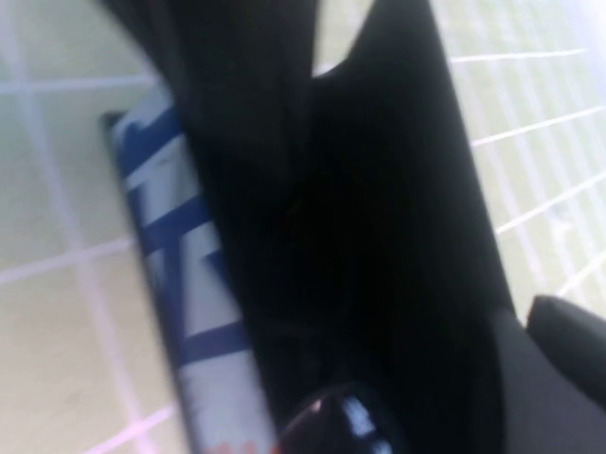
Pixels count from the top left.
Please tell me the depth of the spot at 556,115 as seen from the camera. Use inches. ~15.6 inches
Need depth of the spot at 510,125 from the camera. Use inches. ~13.6 inches
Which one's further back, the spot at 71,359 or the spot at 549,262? the spot at 549,262
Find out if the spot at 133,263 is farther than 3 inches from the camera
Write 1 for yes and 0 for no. 1
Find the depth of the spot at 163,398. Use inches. ~6.1 inches
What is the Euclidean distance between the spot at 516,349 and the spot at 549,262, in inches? ~10.3 inches
